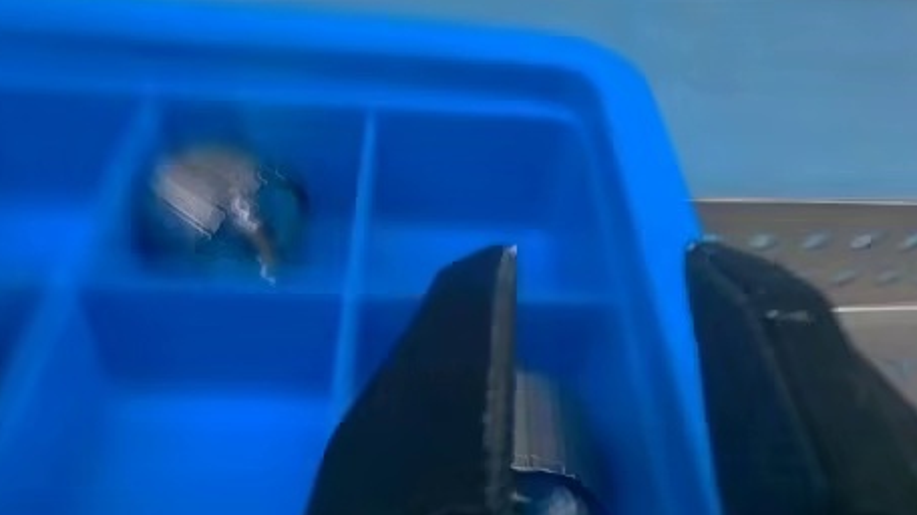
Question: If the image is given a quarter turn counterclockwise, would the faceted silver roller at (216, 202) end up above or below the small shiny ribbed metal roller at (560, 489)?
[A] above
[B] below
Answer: [B]

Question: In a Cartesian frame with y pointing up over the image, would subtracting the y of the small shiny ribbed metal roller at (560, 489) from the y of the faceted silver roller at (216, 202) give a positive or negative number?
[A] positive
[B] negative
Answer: [A]

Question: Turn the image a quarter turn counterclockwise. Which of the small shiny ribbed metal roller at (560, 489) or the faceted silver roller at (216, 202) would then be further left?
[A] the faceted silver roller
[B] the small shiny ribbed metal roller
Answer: [A]

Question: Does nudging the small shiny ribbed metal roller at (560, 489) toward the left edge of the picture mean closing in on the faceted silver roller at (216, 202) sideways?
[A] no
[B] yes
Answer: [B]

